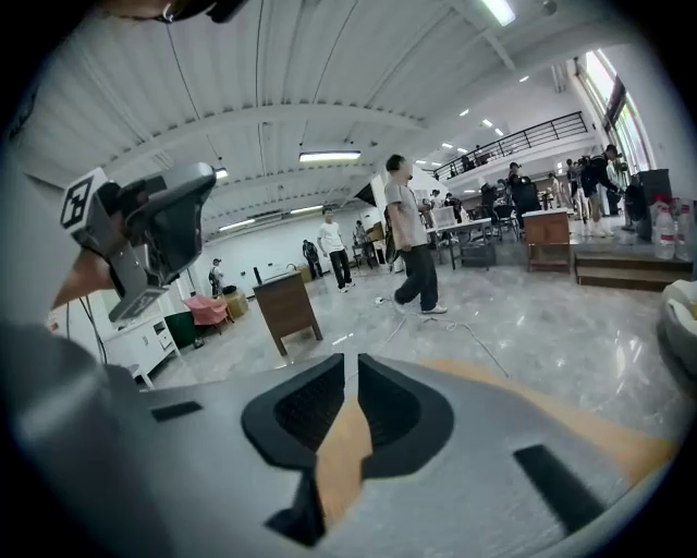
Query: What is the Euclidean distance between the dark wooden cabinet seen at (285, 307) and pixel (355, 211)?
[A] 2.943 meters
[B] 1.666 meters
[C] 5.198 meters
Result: C
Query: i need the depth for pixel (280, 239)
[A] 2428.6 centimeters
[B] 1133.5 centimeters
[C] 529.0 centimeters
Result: C
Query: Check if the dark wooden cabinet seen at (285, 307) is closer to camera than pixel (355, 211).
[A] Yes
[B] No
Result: A
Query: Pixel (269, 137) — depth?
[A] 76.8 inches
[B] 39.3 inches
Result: A
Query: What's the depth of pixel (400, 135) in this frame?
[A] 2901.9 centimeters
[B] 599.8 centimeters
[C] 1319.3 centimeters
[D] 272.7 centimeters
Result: D
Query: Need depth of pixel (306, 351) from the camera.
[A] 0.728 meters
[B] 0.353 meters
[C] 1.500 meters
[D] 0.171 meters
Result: C
